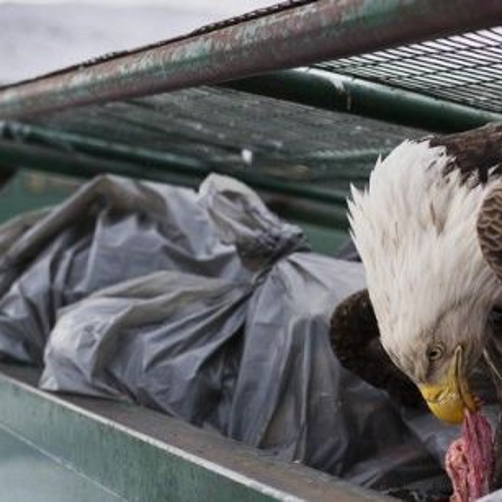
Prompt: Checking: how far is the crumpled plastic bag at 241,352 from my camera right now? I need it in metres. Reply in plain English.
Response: The crumpled plastic bag at 241,352 lies at roughly 1.931 metres from the camera.

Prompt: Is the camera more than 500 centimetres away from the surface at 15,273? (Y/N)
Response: N

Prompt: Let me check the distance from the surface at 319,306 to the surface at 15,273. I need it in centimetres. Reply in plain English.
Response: In the real scene, the surface at 319,306 and the surface at 15,273 are separated by 57.8 centimetres, point to point.

